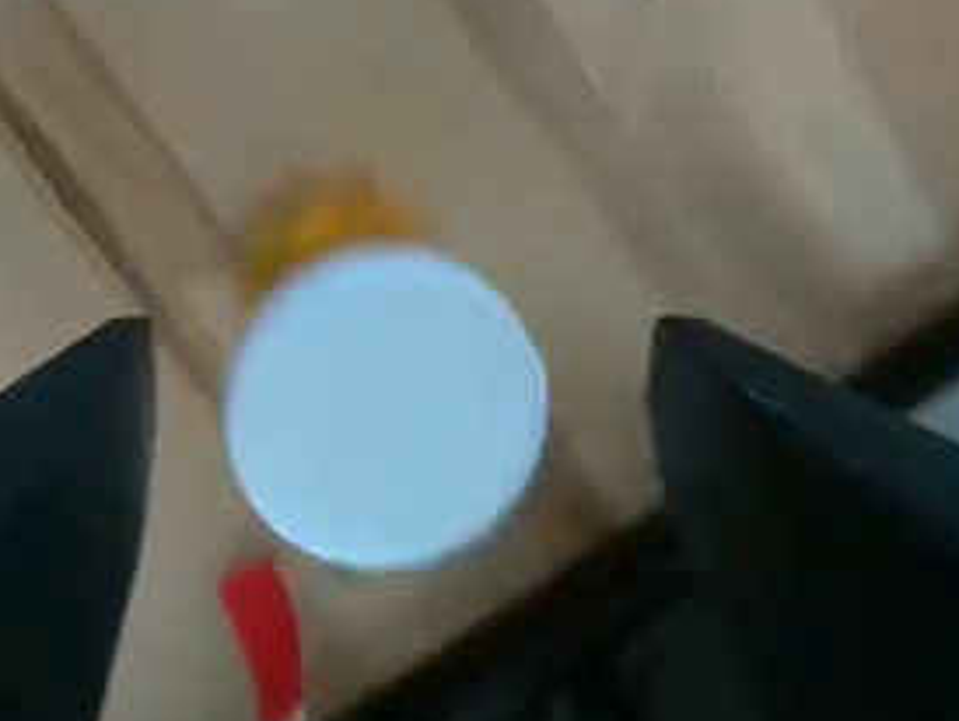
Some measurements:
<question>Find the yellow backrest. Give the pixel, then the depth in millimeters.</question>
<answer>Not visible</answer>
